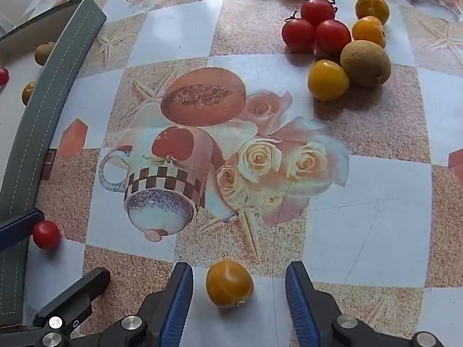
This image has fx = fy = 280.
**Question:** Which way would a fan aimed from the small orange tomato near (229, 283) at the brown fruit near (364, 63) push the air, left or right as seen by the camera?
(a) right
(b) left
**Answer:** (a) right

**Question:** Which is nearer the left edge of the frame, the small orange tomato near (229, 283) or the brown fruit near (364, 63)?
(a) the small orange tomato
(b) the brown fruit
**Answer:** (a) the small orange tomato

